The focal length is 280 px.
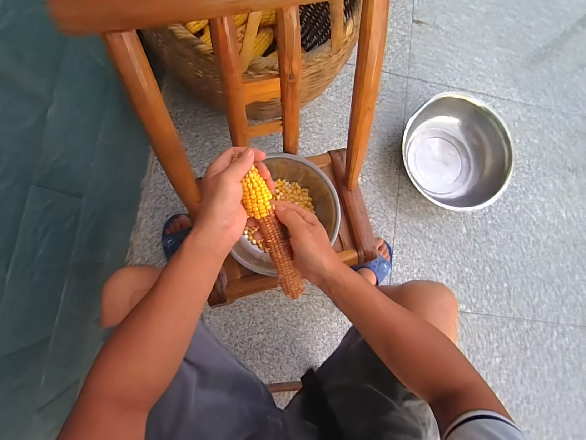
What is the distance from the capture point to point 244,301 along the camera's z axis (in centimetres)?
85.2

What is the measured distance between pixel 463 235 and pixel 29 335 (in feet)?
3.832

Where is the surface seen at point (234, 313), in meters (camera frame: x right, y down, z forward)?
(-0.176, 0.283, 0.846)

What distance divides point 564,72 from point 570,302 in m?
0.880

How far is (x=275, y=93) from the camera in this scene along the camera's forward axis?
0.414 metres

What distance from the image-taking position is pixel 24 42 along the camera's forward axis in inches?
16.06

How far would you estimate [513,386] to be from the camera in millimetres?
924

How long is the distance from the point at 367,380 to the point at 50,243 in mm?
602

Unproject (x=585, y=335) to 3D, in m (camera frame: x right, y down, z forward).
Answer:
(1.025, 0.403, 0.982)

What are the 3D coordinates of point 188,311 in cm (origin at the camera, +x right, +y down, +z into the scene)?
(-12.7, 11.1, 33.9)

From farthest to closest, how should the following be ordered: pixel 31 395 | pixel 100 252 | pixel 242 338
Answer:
pixel 242 338, pixel 100 252, pixel 31 395

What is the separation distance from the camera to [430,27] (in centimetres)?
105.0

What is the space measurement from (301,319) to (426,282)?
1.614 ft

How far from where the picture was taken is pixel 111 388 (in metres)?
0.286

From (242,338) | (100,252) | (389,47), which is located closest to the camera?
(100,252)

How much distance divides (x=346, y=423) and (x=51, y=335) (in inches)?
22.65

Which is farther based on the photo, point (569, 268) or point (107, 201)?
point (569, 268)

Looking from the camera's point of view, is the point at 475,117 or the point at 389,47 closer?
the point at 475,117

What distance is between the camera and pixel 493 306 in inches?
37.65

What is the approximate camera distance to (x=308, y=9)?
2.900ft

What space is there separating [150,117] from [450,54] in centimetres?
114.5

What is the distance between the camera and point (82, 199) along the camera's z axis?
583 millimetres

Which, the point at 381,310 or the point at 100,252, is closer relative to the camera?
the point at 381,310
